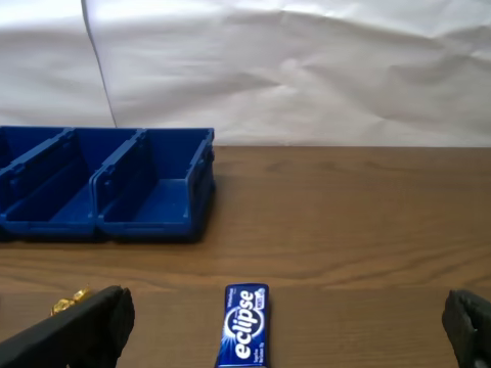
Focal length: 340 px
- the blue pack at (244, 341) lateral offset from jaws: left 3.7 centimetres
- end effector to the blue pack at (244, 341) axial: 9.2 centimetres
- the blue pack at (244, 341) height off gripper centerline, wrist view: down 14.8 centimetres
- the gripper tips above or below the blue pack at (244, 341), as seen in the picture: above
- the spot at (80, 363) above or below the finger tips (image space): below
